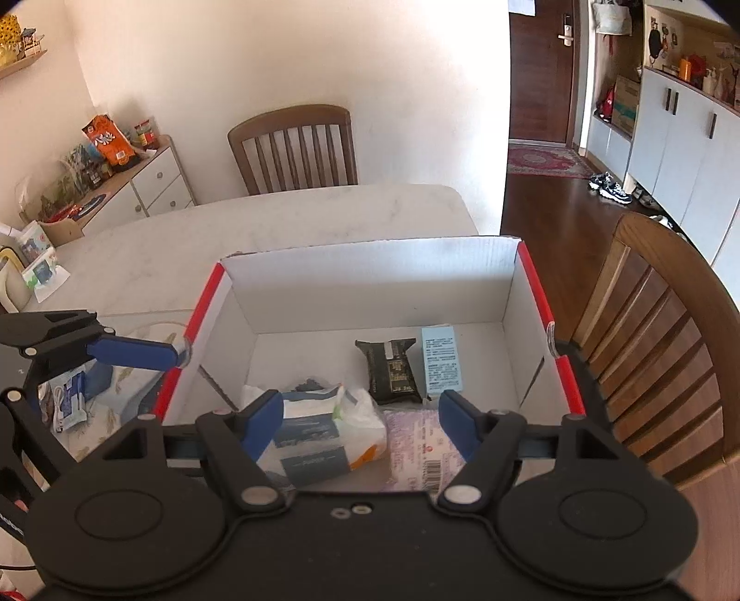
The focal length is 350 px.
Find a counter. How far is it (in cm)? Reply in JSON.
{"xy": [278, 222], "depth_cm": 54.6}
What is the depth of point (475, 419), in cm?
9.9
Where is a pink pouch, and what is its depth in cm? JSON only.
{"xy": [426, 451], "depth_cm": 22.6}
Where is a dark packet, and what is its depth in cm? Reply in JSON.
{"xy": [391, 370], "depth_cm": 29.4}
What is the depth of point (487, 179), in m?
1.203
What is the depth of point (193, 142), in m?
1.131
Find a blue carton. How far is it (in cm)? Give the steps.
Pixel: (442, 363)
Endpoints: (423, 362), (458, 359)
Apparent size = sqrt((458 - 423)^2 + (362 - 359)^2) = 35 px
Physical size: about 3.1 cm
Distance from the camera = focal length * physical size / apparent size = 350 * 3.1 / 35 = 31.0 cm
